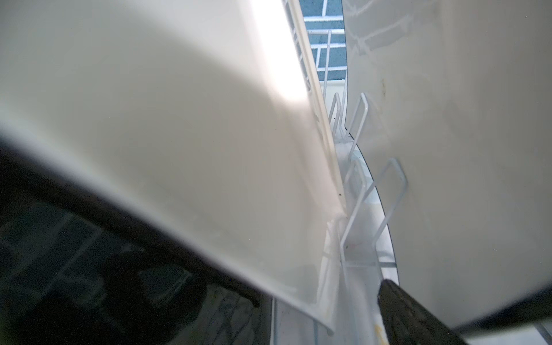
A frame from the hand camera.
how far apart the spot at column 406, row 313 and the spot at column 379, row 332
(a) 18.8 centimetres
(b) 5.2 centimetres
(c) 9.9 centimetres
(d) 2.7 centimetres
(c) 9.9 centimetres
As seen in the photo, which lies farther from the camera: the spot at column 379, row 332 or the spot at column 406, row 313?
(a) the spot at column 379, row 332
(b) the spot at column 406, row 313
(a) the spot at column 379, row 332
At what distance from the camera does the spot at column 398, row 329 appear?
(a) 1.7 centimetres
(b) 3.6 centimetres
(c) 16.2 centimetres
(d) 7.6 centimetres
(d) 7.6 centimetres
Taking 15 centimetres as the threshold, is the spot at column 399, row 302 beyond it from the camera?
(a) Yes
(b) No
(b) No
What's the distance to the spot at column 152, row 327 from the camera position?
(a) 61.0 centimetres
(b) 7.2 centimetres
(c) 14.7 centimetres
(d) 29.9 centimetres
(b) 7.2 centimetres
